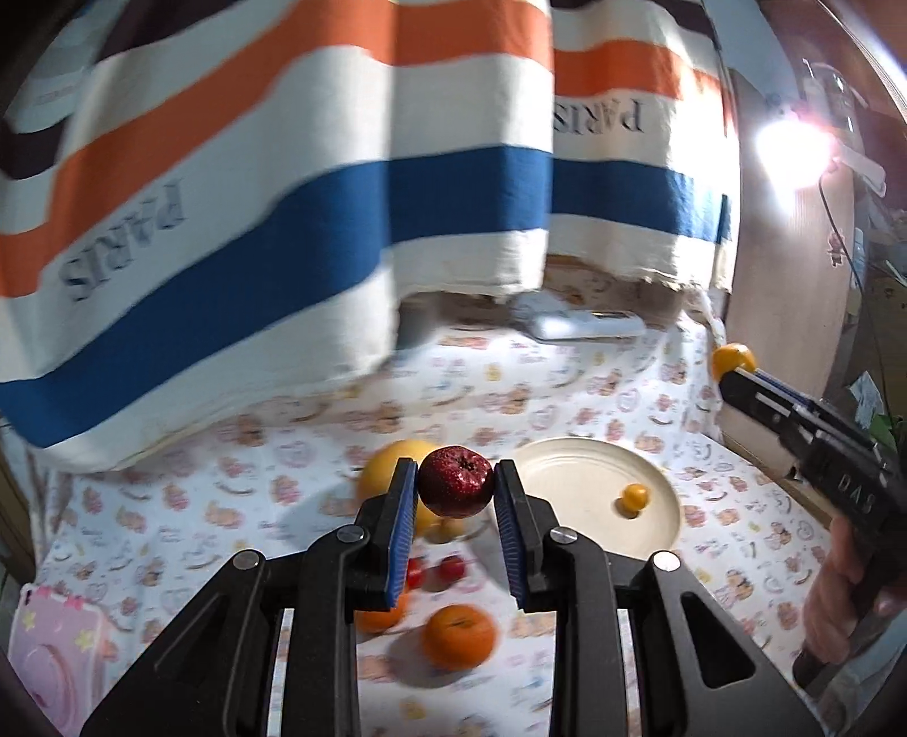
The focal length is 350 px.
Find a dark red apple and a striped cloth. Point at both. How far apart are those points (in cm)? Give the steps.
Dark red apple: at (454, 477), depth ≈ 11.1 cm
Striped cloth: at (228, 185), depth ≈ 15.8 cm
Offset in the image plane ≈ 20.6 cm
Depth offset = 15.8 − 11.1 = 4.7 cm
Distance = √(offset in the image plane² + depth offset²) = √(20.6² + 4.7²) = 21.1 cm
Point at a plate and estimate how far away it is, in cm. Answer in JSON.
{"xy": [581, 474], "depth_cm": 35.4}
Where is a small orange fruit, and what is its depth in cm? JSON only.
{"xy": [458, 635], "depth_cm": 17.3}
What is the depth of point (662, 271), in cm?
28.2
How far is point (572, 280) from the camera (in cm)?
46.5
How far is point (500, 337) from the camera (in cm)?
33.7
